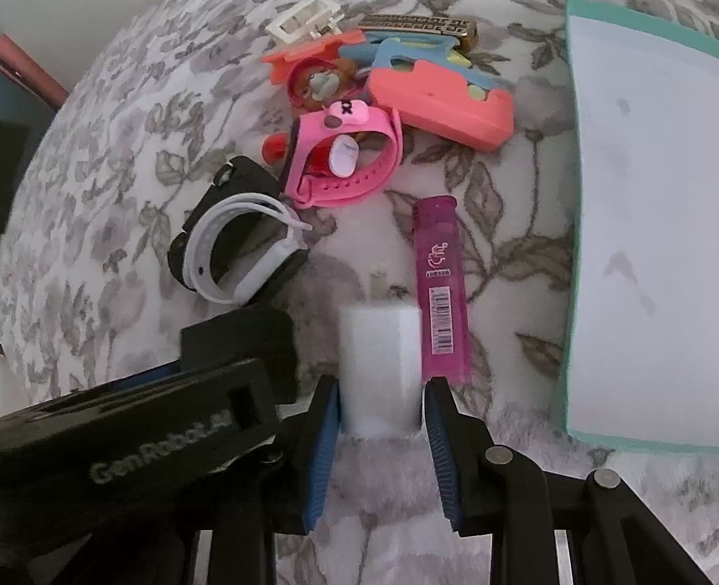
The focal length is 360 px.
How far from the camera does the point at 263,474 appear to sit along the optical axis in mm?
71

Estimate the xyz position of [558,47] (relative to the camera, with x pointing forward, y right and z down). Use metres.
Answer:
(0.164, 0.122, -0.154)

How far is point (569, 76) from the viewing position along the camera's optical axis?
15.6 cm

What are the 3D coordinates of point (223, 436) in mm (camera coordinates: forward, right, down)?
(72, -30, 32)

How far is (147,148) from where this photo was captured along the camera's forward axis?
0.879ft

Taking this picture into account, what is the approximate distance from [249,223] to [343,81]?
9.1cm

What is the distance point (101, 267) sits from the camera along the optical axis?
0.25 meters

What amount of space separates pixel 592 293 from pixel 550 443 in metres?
0.06

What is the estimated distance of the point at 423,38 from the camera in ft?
0.57

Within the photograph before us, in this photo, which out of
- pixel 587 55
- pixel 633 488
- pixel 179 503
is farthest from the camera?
pixel 587 55

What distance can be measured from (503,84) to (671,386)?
176mm

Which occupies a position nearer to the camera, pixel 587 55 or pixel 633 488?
pixel 633 488

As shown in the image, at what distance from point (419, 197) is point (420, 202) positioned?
0.039 ft

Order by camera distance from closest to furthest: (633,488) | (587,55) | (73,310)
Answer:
(633,488), (587,55), (73,310)

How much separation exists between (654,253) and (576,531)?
124mm

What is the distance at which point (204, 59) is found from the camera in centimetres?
27.3

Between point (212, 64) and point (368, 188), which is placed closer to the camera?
point (368, 188)

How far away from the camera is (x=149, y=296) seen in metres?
0.21

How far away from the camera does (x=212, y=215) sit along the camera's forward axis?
0.506ft

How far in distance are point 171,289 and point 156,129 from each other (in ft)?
0.57

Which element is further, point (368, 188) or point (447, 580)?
point (368, 188)

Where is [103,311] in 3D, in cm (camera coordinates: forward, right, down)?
(23.1, -19.9, 1.5)

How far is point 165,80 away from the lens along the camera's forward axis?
0.993 feet
